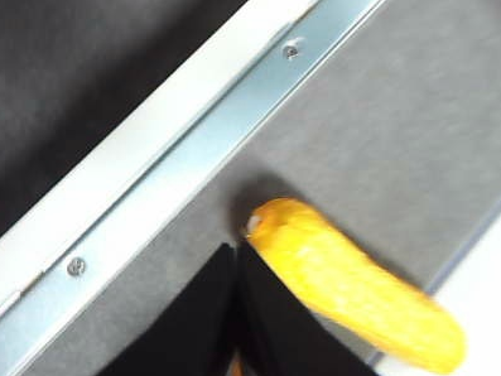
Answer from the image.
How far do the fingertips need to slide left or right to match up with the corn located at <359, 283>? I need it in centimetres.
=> Roughly 5.5 centimeters to the right.
